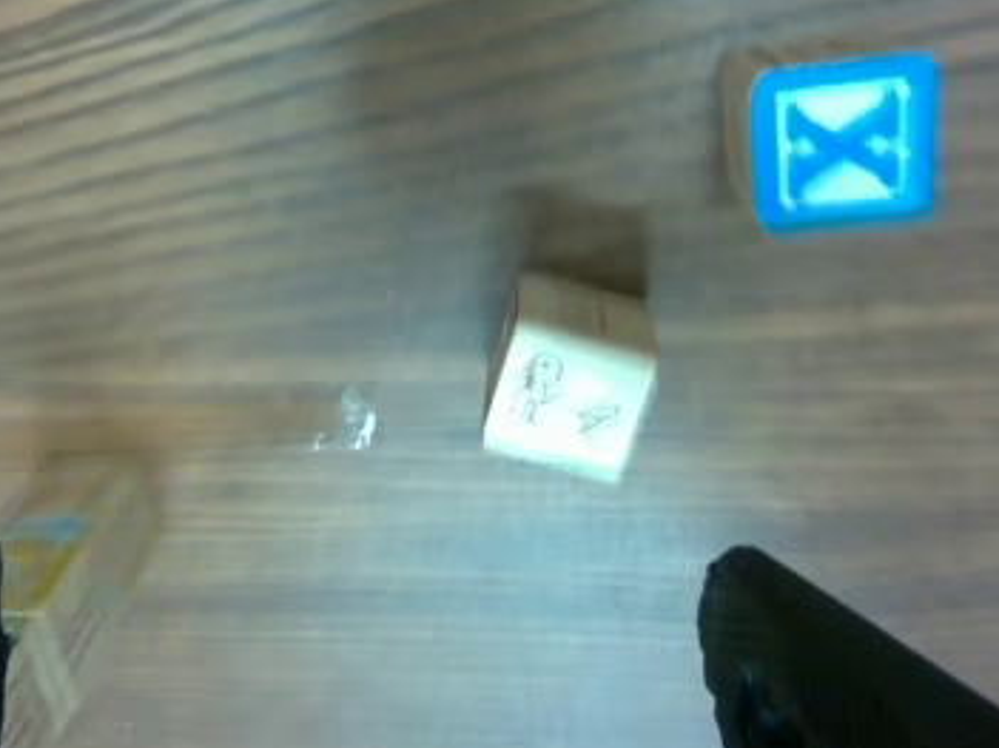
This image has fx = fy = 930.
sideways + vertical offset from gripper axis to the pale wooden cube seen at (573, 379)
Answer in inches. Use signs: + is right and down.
1.5, 1.2
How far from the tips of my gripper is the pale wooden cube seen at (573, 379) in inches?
4.0
